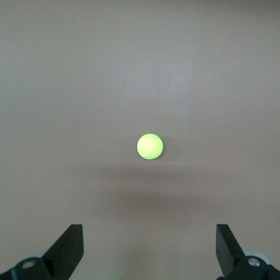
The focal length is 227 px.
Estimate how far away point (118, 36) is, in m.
0.581
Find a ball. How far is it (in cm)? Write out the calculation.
Position in the image: (150, 146)
Edges: (136, 147), (163, 147)
Size in the image = 163 − 136 = 27 px
Actual size ≈ 6.8 cm
Distance = focal length × actual size / size in the image = 227 × 6.8 / 27 = 57.2 cm
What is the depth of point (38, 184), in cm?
62.7
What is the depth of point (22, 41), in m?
0.585
